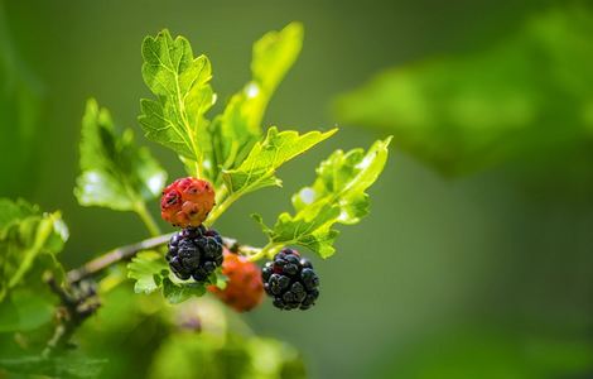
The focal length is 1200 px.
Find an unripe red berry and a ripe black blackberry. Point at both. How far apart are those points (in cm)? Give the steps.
Unripe red berry: at (240, 283), depth ~ 26.3 cm
Ripe black blackberry: at (290, 281), depth ~ 24.0 cm
Difference across the image ~ 1.1 cm
Depth difference = 26.3 - 24.0 = 2.3 cm
Straight-line distance = sqrt(difference across the image**2 + depth difference**2) = sqrt(1.1**2 + 2.3**2) = 2.5 cm
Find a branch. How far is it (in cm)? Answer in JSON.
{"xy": [138, 248], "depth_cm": 26.0}
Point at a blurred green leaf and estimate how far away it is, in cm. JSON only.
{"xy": [252, 99], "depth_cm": 27.9}
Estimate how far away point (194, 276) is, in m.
0.234
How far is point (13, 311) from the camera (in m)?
0.236
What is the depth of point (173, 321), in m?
0.323
